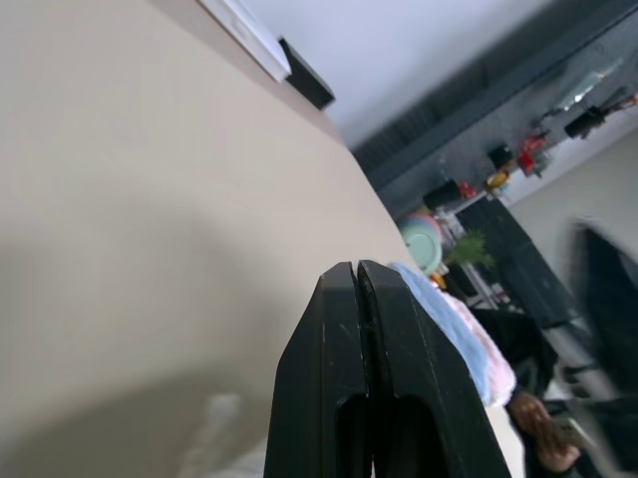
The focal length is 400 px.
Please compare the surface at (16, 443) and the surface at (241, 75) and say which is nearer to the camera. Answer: surface at (16, 443)
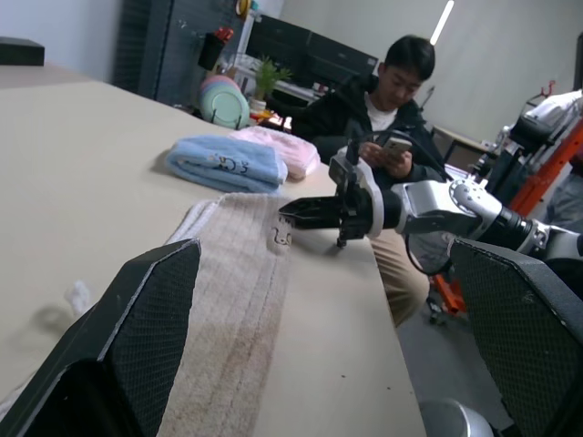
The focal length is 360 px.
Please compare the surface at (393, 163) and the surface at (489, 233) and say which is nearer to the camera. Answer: surface at (489, 233)
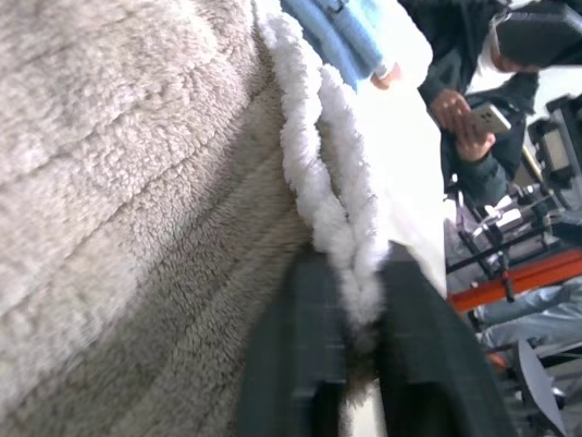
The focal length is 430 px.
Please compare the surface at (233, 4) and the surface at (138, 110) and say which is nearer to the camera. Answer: surface at (138, 110)
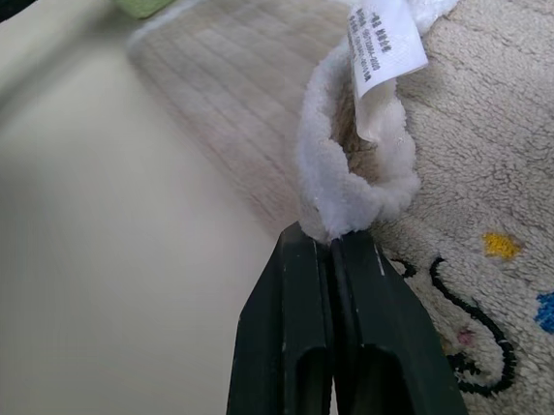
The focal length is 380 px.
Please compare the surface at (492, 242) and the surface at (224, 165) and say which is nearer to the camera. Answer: surface at (492, 242)
